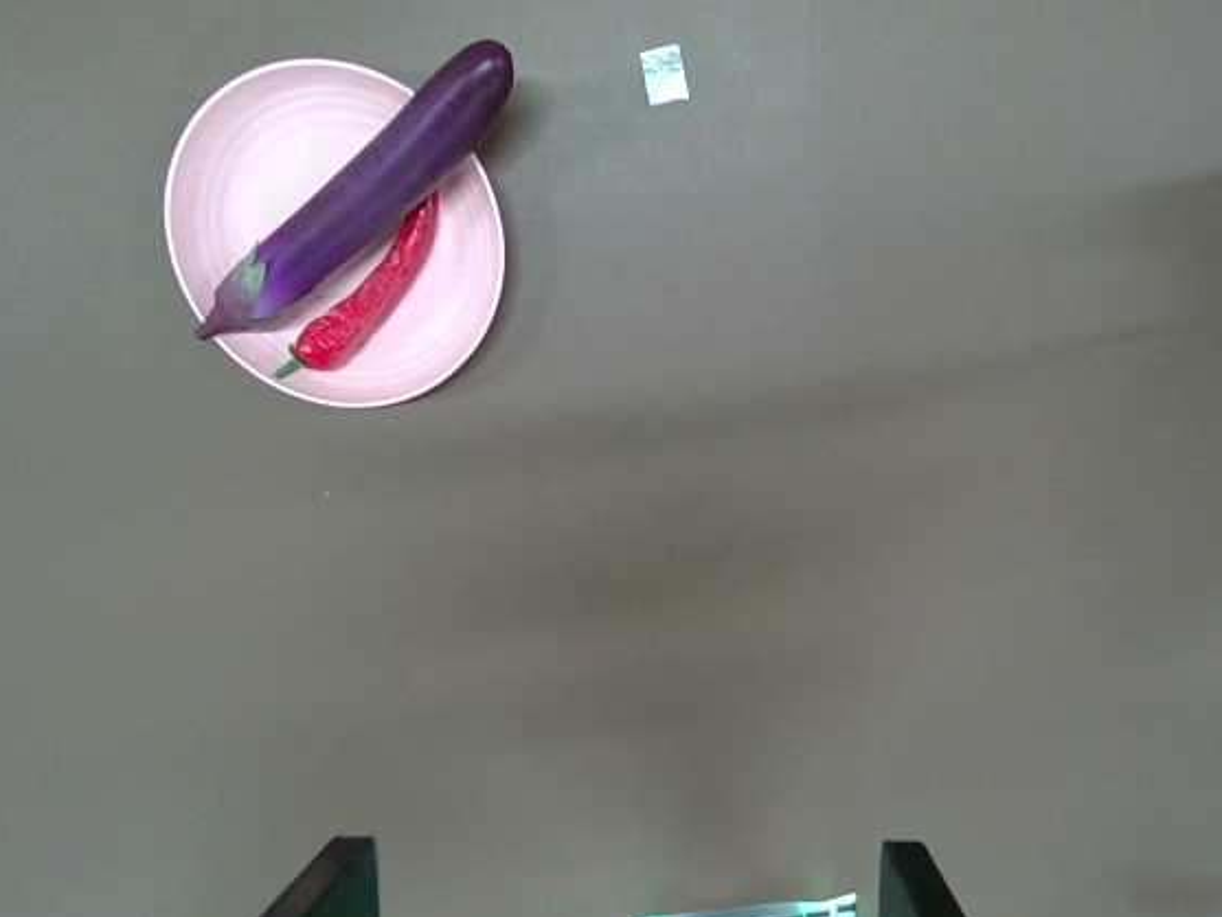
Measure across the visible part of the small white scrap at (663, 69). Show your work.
True span ≈ 3.1 cm
Edge pixels: (659, 47), (669, 100)
Span in the image = √((669 - 659)² + (100 - 47)²) = 54 px
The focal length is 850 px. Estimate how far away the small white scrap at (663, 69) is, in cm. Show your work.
Depth = focal length × true span / span in the image = 850 × 3.1 / 54 = 48.8 cm
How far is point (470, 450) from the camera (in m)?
0.58
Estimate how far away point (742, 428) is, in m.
0.58
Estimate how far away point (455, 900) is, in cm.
70.7
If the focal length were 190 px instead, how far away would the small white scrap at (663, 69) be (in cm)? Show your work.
Depth = focal length × true span / span in the image = 190 × 3.1 / 54 = 10.9 cm
